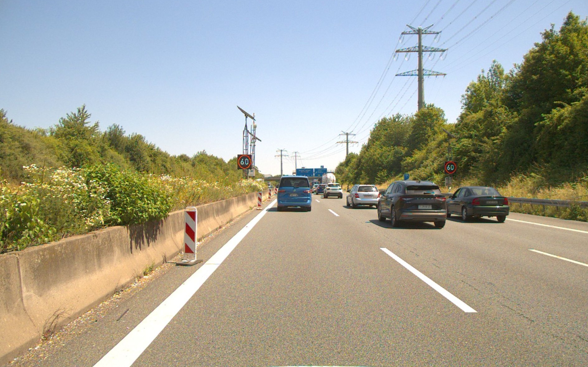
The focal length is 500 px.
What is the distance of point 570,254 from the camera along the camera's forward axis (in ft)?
35.6

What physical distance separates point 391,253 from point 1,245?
7.84 metres

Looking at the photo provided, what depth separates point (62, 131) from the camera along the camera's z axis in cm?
6543

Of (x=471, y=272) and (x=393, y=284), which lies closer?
(x=393, y=284)

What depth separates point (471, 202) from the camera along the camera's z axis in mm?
20159

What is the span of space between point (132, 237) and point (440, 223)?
40.5 feet

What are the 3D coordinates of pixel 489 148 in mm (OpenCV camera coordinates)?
(16973, -2905, 43609)

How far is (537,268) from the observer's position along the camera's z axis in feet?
29.2

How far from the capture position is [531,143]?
1564 inches

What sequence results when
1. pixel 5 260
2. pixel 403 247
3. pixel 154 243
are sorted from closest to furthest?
pixel 5 260 → pixel 154 243 → pixel 403 247

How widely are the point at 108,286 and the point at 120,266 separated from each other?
0.72 m

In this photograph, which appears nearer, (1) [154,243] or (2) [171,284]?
(2) [171,284]

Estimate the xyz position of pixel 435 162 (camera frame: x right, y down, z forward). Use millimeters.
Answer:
(16814, -2405, 59557)

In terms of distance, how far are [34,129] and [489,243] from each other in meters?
58.7

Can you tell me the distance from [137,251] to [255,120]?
112 ft

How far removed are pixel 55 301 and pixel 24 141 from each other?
5368 cm

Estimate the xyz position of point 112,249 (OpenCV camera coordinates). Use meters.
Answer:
(-2.54, 0.88, 7.08)

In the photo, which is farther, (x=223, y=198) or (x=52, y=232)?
(x=223, y=198)

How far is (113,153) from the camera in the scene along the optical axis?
78.6 m

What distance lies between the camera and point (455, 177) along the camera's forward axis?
171 ft

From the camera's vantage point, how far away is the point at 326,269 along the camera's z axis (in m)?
8.91

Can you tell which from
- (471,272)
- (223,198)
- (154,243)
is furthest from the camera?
(223,198)

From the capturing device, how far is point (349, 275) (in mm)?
8405
